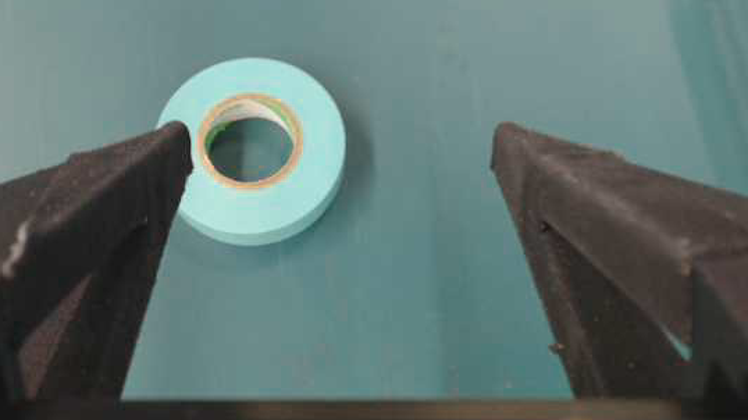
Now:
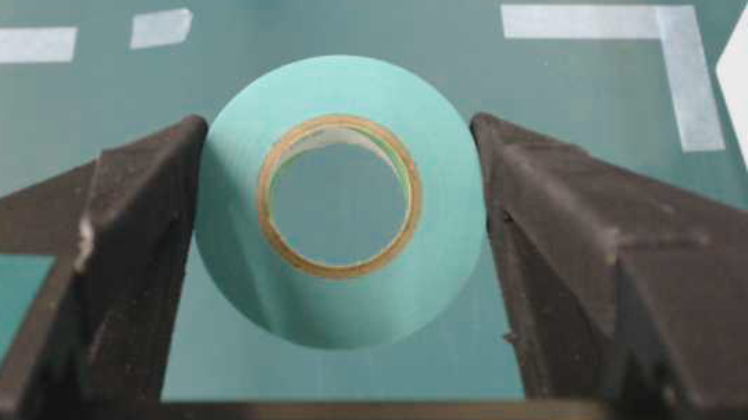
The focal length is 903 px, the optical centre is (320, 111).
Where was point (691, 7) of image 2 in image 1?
out of view
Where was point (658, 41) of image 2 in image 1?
out of view
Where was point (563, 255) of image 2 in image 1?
on the gripper
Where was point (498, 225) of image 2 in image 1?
on the gripper
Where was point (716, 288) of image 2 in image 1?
on the gripper
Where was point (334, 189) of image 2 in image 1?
out of view
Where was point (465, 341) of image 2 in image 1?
[463, 139]
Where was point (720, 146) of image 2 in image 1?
out of view
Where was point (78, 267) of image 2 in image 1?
on the gripper
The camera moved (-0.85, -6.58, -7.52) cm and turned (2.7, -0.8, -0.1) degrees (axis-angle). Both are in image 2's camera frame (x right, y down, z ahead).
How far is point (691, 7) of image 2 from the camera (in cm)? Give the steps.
Same point in image 1: out of view, so can't triangulate
Estimated depth ≈ 40.9 cm
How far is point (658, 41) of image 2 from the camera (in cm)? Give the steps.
Same point in image 1: out of view, so can't triangulate
Estimated depth ≈ 40.1 cm
